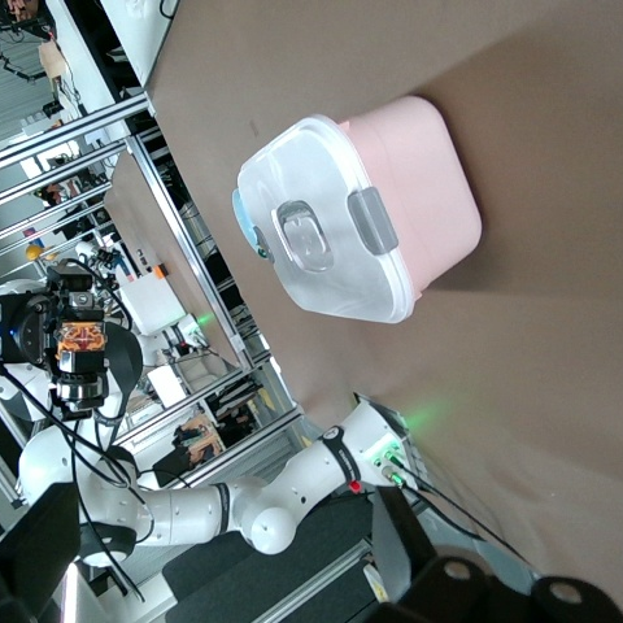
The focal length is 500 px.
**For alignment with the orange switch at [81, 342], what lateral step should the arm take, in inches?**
left 6.3 inches

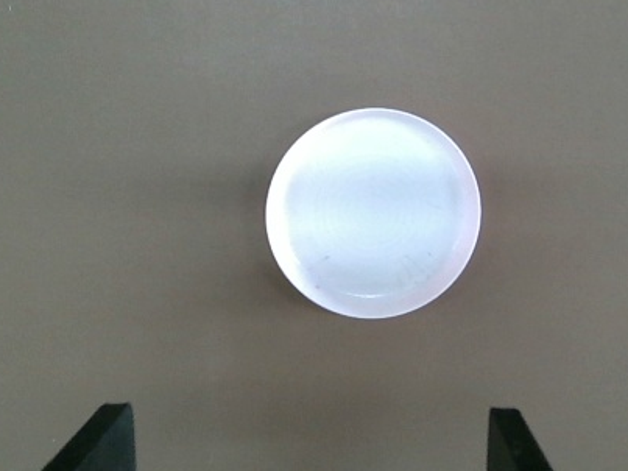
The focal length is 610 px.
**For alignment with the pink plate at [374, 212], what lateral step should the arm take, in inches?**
right 1.2 inches

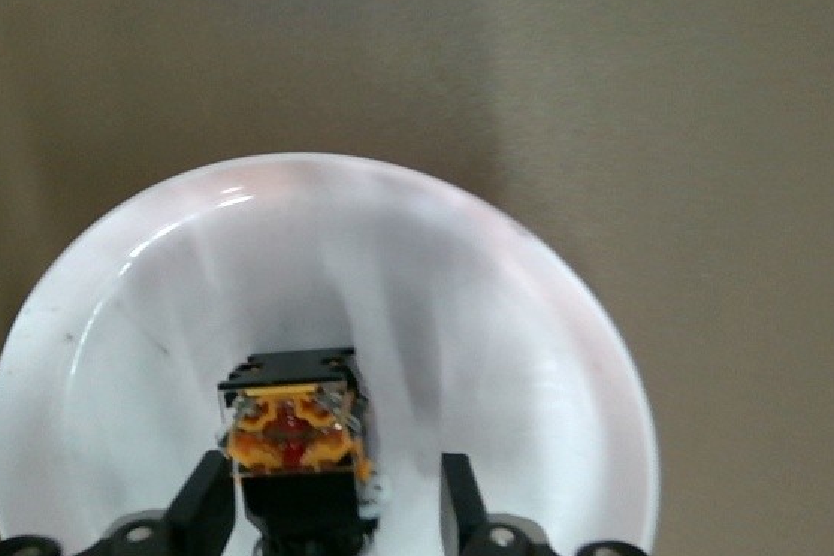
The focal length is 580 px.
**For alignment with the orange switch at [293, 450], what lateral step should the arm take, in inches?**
left 0.4 inches

